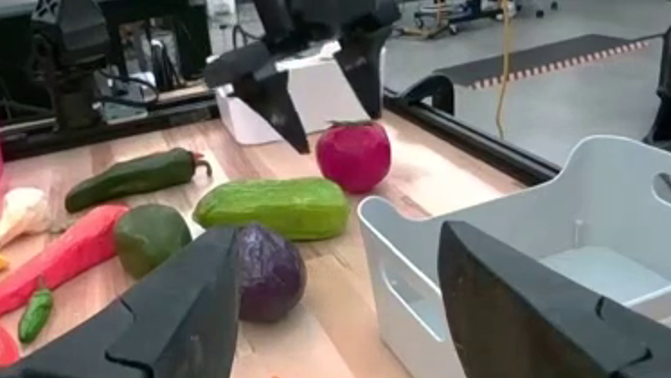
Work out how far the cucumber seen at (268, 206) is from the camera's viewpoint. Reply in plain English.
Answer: About 443 millimetres.
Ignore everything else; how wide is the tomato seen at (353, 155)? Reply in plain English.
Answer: I'd estimate 66 millimetres.
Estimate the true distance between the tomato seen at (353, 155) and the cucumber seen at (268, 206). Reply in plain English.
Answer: Around 99 millimetres, point to point.
